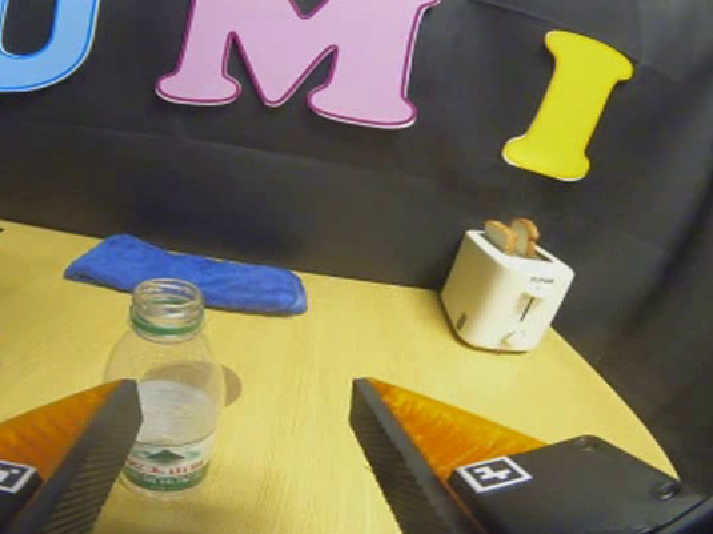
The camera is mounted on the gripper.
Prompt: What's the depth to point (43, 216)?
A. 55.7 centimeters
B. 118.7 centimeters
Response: A.

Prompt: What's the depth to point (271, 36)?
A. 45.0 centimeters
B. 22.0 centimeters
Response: A.

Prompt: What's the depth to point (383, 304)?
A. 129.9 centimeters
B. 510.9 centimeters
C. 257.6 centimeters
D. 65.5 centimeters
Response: D.

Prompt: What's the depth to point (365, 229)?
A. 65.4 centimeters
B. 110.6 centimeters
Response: A.

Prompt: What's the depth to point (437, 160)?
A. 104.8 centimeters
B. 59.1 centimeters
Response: B.

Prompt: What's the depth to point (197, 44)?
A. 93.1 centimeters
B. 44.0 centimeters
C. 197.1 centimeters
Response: B.

